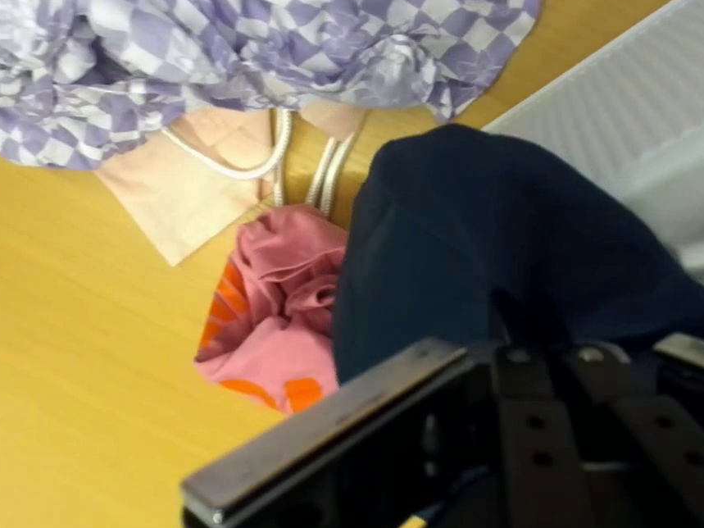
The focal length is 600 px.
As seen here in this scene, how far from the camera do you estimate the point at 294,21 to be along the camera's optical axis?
0.888 ft

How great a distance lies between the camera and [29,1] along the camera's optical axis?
0.848 ft

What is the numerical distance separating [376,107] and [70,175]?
0.745 feet

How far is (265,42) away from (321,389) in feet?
0.622

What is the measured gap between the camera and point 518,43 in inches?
11.91

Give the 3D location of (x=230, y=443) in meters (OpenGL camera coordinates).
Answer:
(-0.095, -0.142, -0.490)

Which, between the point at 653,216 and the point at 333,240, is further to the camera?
the point at 333,240

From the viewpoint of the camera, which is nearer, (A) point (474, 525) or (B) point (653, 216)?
(A) point (474, 525)

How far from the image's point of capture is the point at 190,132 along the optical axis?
1.220 feet

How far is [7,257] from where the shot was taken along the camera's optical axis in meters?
0.469

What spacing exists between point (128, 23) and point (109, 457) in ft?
1.323

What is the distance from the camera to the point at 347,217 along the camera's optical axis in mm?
376

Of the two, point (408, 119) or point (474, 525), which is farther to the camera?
point (408, 119)

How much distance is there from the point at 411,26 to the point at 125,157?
20.7 centimetres

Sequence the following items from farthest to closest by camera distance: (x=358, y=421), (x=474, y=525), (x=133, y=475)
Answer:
(x=133, y=475) → (x=358, y=421) → (x=474, y=525)

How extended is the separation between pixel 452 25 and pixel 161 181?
20.9cm

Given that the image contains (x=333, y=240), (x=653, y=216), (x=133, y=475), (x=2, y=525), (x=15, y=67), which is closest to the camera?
(x=653, y=216)

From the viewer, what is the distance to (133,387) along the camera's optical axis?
492 millimetres

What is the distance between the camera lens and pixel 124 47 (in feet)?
0.849

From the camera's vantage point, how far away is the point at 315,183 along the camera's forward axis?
368mm

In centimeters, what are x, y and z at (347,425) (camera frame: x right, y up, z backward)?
(-0.1, -2.7, -10.1)

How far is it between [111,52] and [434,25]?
0.148 meters

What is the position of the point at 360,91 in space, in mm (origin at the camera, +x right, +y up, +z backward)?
(4, 84, -293)
